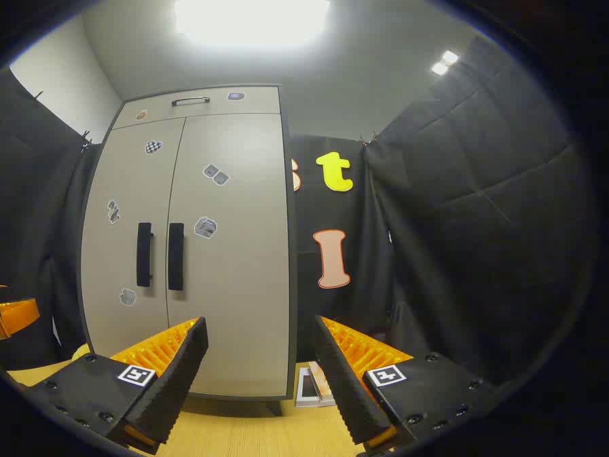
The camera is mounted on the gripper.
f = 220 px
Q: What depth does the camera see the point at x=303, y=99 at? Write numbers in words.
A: One hundred forty-nine centimetres.
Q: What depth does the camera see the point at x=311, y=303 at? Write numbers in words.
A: Ninety-seven centimetres.
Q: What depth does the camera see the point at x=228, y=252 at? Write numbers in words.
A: Forty centimetres.
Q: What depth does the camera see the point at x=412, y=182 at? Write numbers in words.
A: Eighty-seven centimetres.
